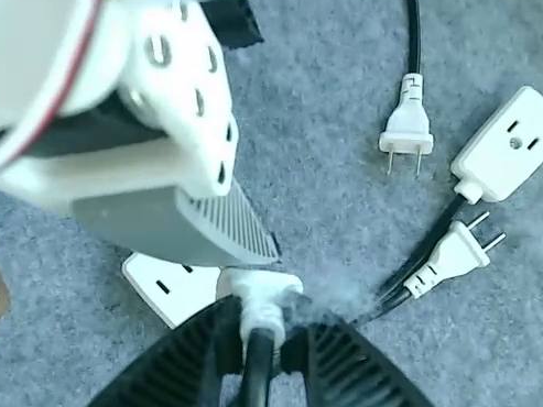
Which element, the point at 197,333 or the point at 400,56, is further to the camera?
the point at 400,56

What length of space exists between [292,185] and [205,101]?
146 mm

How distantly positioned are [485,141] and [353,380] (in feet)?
0.521

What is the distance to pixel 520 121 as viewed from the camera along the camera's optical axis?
21.7 cm

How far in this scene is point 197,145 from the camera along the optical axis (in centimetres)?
8.3

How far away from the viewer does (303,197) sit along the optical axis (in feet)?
0.744

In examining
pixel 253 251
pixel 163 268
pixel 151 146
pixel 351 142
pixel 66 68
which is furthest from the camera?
pixel 351 142

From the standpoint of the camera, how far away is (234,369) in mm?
111

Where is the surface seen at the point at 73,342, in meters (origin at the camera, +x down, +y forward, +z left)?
(0.057, 0.209, 0.081)

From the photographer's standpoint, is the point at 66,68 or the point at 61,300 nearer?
the point at 66,68

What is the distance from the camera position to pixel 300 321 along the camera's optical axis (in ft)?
0.380

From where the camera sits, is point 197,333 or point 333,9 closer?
point 197,333

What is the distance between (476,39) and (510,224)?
9.5 cm

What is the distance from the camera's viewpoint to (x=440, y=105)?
24.0 cm

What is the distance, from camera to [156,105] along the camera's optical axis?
0.073m

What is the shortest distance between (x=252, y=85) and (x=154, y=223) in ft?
0.492

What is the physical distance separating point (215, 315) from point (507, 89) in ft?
0.666

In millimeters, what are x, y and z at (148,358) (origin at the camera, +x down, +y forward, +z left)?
(31, 99, 24)

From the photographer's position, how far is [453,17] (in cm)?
24.8

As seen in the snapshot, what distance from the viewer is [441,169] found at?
0.235 metres

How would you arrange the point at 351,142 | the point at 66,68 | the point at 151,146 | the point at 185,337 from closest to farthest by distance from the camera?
the point at 66,68, the point at 151,146, the point at 185,337, the point at 351,142

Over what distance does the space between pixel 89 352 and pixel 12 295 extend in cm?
3.9

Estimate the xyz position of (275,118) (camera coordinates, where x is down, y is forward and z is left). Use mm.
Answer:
(-40, 232, -2)
